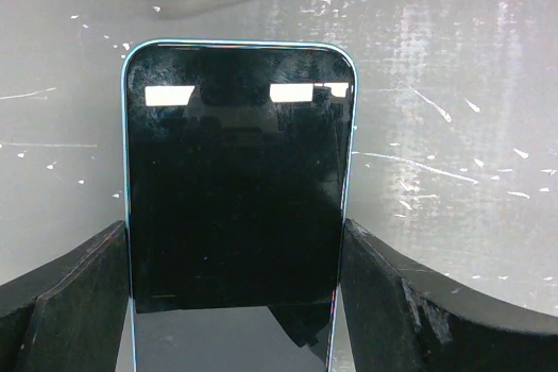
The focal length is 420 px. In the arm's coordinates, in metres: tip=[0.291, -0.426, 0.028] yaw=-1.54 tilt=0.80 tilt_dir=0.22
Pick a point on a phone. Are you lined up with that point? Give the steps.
Phone: pixel (238, 127)
Going straight down, the gripper lands at: (235, 231)
Error right in the picture ~ 0.004 m
Error up in the picture ~ 0.037 m
Picture right, in the arm's axes = (cos(yaw), sin(yaw)) = (cos(-1.54), sin(-1.54)) = (0.031, -1.000)
Picture up, in the arm's axes = (-sin(yaw), cos(yaw)) = (1.000, 0.031)
Move = error right * picture right + error up * picture up = 0.004 * (0.031, -1.000) + 0.037 * (1.000, 0.031) = (0.037, -0.003) m
New position = tip + move = (0.291, -0.426) + (0.037, -0.003) = (0.328, -0.429) m
Length of the move = sqrt(0.037**2 + (-0.003)**2) = 0.037 m
Lined up (within 0.02 m)? 0.037 >= 0.02, so no
